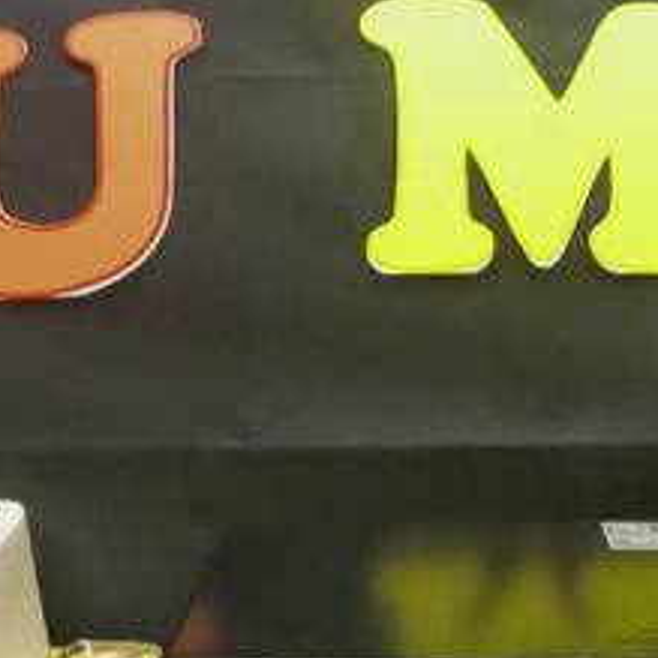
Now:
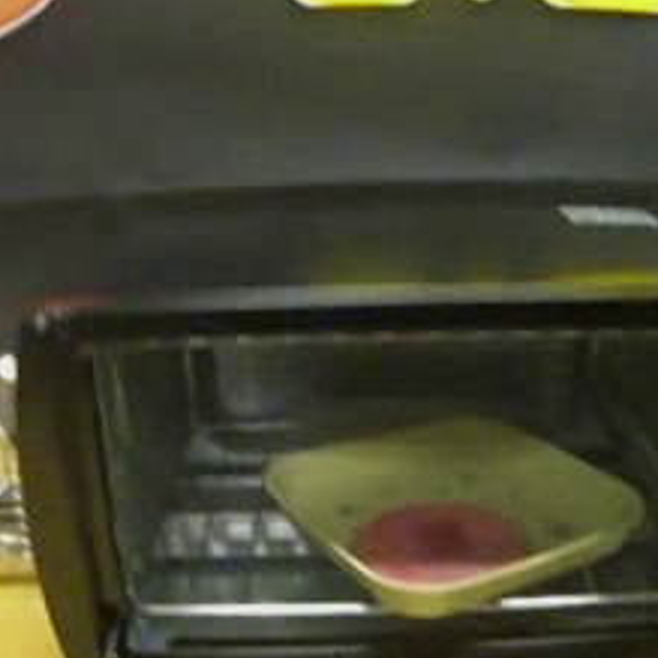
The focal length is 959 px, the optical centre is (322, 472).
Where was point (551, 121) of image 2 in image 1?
[606, 386]
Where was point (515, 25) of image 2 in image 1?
[575, 290]
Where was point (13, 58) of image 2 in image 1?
[113, 307]
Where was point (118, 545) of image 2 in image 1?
out of view
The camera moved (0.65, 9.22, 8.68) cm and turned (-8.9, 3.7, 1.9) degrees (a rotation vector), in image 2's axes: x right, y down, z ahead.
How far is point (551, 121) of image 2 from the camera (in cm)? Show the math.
Same point in image 1: (606, 386)
Lens distortion: too large to triangulate
Estimated depth ≈ 66.4 cm
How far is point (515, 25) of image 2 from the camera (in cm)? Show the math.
Same point in image 1: (575, 290)
Lens distortion: too large to triangulate
Estimated depth ≈ 63.9 cm
